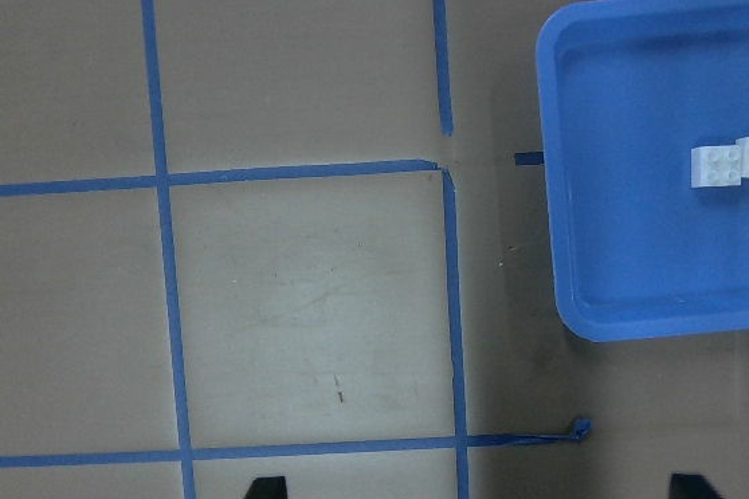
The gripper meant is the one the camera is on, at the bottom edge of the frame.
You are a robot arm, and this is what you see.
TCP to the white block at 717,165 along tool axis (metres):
0.347
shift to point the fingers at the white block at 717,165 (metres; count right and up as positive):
(+0.215, +0.096)
